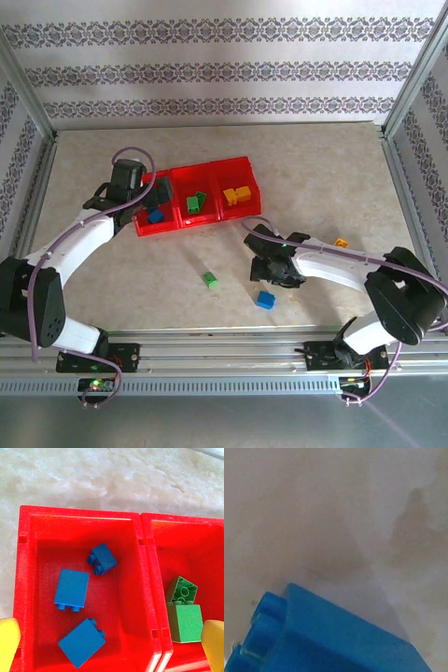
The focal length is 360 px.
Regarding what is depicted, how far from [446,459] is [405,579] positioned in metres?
0.031

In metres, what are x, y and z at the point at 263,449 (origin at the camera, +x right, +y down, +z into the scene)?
(-0.018, -0.027, 0.087)

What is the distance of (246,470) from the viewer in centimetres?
8.7

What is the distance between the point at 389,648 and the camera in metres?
0.085

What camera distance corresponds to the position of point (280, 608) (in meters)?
0.079

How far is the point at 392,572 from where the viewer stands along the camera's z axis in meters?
0.096

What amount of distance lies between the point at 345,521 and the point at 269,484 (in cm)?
2.1

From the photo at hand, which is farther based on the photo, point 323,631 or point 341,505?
point 341,505

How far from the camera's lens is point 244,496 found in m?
0.088

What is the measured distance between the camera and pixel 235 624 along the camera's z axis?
0.309 feet

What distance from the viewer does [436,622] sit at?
10.0 centimetres

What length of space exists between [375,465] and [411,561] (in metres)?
0.026

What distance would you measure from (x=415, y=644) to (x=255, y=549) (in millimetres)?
50

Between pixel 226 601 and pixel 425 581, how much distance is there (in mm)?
53

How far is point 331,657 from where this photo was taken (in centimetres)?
6.5

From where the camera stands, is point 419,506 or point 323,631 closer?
point 323,631

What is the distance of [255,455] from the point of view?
0.087 m

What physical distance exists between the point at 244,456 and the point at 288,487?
1.3cm

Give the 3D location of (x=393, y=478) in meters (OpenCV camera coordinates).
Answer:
(0.014, -0.020, 0.092)

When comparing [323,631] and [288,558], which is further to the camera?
[288,558]

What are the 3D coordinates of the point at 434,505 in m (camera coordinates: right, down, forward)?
(0.024, -0.013, 0.094)
